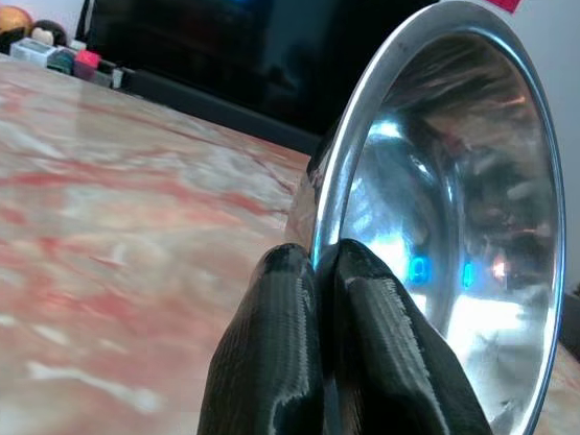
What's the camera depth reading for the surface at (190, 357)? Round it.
Approx. 0.28 m
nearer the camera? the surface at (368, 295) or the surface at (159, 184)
The surface at (368, 295)
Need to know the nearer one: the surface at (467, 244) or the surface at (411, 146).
The surface at (411, 146)
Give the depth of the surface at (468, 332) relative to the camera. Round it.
Approx. 0.19 m
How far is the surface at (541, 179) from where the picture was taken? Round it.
Approx. 0.19 m
